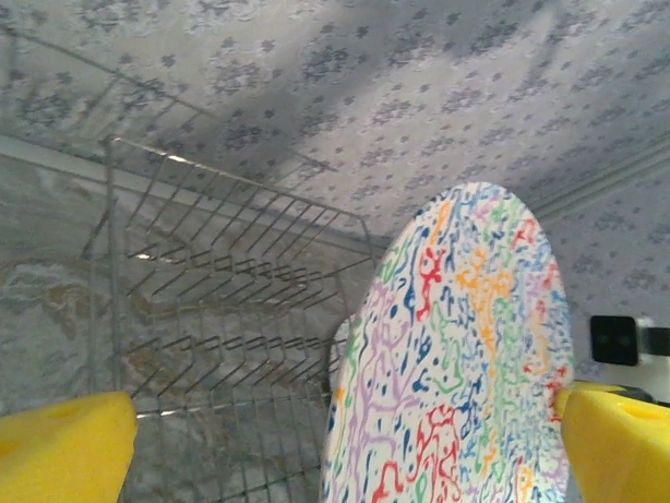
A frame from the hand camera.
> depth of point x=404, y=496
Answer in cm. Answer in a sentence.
Point x=404, y=496 sits 17.3 centimetres from the camera.
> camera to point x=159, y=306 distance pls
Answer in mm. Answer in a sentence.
The distance between the lens and point x=159, y=306 is 431 millimetres.
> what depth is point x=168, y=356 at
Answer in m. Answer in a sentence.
The range from the camera to point x=168, y=356 is 0.415 metres.
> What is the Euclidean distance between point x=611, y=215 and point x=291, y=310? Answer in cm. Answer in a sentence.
The Euclidean distance from point x=611, y=215 to point x=291, y=310 measures 61.9 centimetres.
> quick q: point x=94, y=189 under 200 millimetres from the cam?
nope
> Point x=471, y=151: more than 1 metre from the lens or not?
nope
